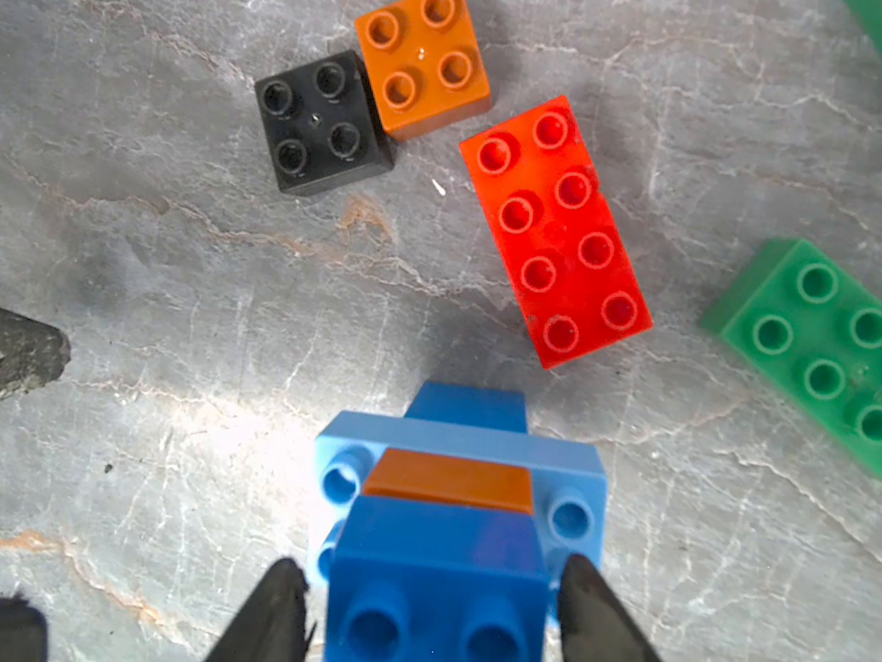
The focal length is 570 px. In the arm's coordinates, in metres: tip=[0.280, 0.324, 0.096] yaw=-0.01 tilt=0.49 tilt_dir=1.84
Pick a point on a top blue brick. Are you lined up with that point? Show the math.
Top blue brick: at (435, 635)
Going straight down, the gripper lands at: (434, 583)
Offset right in the picture ≈ 0.003 m
Offset up in the picture ≈ 0.002 m
Picture right, in the arm's axes = (cos(yaw), sin(yaw)) = (cos(-0.01), sin(-0.01)) = (1.000, -0.010)
Picture up, in the arm's axes = (-sin(yaw), cos(yaw)) = (0.010, 1.000)
Move = offset right × picture right + offset up × picture up = 0.003 × (1.000, -0.010) + 0.002 × (0.010, 1.000) = (0.003, 0.002) m
Target = tip + move = (0.280, 0.324) + (0.003, 0.002) = (0.283, 0.326) m
Distance to move = √(0.003² + 0.002²) = 0.004 m
Lined up (within 0.02 m)? 0.004 < 0.02, so yes
